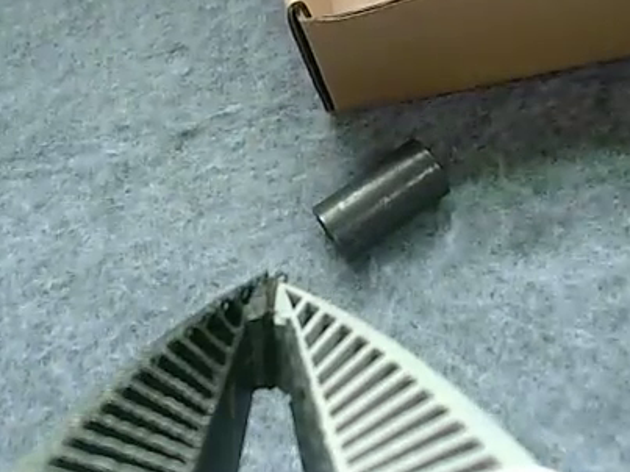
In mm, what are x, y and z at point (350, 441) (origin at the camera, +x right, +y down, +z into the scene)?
(5, 26, 93)

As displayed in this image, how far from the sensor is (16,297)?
217mm

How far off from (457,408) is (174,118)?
15.9cm

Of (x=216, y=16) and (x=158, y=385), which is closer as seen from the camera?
(x=158, y=385)

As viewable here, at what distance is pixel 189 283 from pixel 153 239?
1.9 cm

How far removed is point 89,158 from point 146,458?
0.159 meters

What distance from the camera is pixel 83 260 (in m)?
0.216

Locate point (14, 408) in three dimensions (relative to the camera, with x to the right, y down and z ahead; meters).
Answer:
(-0.085, 0.049, 0.204)

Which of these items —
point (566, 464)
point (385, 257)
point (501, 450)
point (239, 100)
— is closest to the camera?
point (501, 450)

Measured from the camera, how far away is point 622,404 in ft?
0.548

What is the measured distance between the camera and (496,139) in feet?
0.648

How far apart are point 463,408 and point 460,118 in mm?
123

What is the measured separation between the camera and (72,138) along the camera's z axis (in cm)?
23.4

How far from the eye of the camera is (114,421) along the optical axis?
0.307 ft

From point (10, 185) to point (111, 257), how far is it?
0.050 meters

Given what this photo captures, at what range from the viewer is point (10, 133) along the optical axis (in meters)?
0.242

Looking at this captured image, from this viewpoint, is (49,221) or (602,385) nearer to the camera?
(602,385)

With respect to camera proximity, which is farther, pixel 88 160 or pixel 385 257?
pixel 88 160

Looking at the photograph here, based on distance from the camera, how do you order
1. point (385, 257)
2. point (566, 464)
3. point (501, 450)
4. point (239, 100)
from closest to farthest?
point (501, 450) → point (566, 464) → point (385, 257) → point (239, 100)

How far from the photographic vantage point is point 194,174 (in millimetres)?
218

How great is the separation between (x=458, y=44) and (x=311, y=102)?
52mm

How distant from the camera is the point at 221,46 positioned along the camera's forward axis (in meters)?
0.233

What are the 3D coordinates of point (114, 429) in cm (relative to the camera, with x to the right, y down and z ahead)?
(-2.6, 2.5, 9.3)
